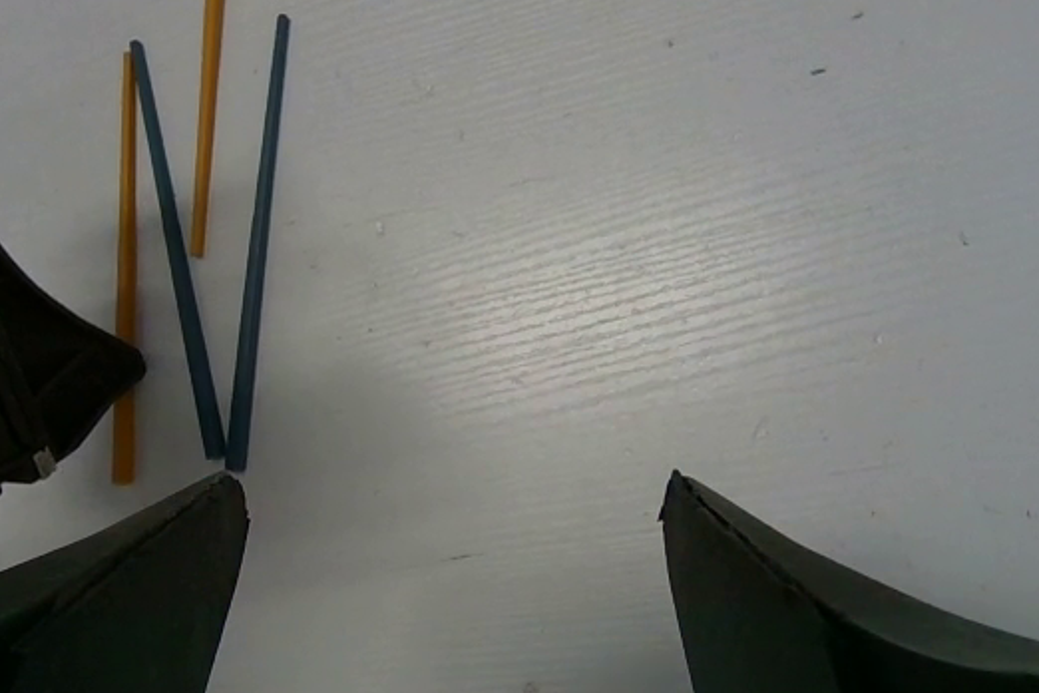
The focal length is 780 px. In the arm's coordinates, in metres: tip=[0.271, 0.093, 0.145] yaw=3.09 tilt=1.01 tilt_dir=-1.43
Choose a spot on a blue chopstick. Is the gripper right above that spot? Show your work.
Blue chopstick: at (188, 305)
Where the gripper would land: (579, 487)
Gap right in the picture ≈ -0.164 m
Gap up in the picture ≈ 0.074 m
Picture right, in the arm's axes = (cos(yaw), sin(yaw)) = (cos(3.09), sin(3.09)) = (-0.999, 0.052)
Picture up, in the arm's axes = (-sin(yaw), cos(yaw)) = (-0.052, -0.999)
Move = gap right × picture right + gap up × picture up = -0.164 × (-0.999, 0.052) + 0.074 × (-0.052, -0.999) = (0.160, -0.082) m
Goal = tip + move = (0.271, 0.093) + (0.160, -0.082) = (0.431, 0.011) m
Length of the move = √(0.160² + (-0.082)²) = 0.180 m
Lined up (within 0.02 m)? 0.180 ≥ 0.02, so no
